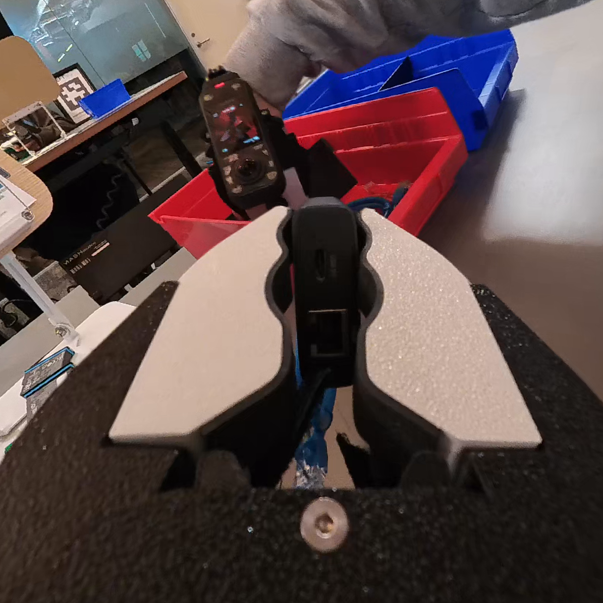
Q: Checking: how far is the desk seen at x=559, y=230 from my camera right now? Roughly is fine.
A: About 12 inches.
Q: Checking: how far is the point at x=475, y=417 from my camera right now? Roughly is fine.
A: About 3 inches.
Q: Checking: how far is the point at x=210, y=424 from my camera right now? Roughly is fine.
A: About 3 inches.
Q: Checking: how far is the black switch seen at x=325, y=284 from my camera right now? Roughly is fine.
A: About 4 inches.
Q: Checking: how far is the red bin seen at x=439, y=173 from my camera right now? Roughly is fine.
A: About 14 inches.
Q: Checking: how far is the point at x=512, y=366 from my camera right now? Roughly is fine.
A: About 3 inches.
